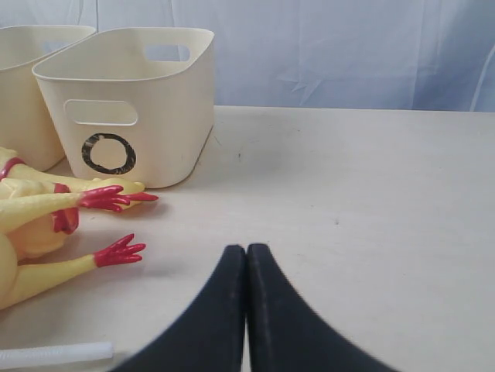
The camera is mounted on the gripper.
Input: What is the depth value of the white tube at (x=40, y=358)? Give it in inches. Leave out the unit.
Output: 10.9
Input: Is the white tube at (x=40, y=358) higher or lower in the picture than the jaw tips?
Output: lower
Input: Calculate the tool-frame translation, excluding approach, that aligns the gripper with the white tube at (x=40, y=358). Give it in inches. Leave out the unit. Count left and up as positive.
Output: 5.8, -6.0
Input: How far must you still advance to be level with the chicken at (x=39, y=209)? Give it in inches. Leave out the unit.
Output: 7.5
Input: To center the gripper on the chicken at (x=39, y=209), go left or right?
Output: left
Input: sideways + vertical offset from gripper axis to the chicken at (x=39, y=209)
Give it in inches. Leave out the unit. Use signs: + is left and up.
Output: 6.7, -2.8
